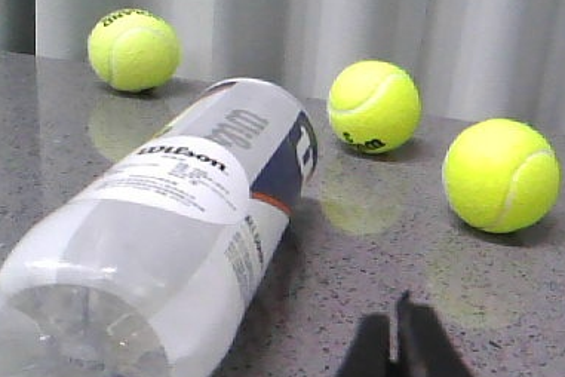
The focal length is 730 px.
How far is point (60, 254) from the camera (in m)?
0.215
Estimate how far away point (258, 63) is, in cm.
68.0
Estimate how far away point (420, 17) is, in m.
0.664
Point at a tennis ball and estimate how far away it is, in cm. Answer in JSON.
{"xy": [500, 165], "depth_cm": 40.1}
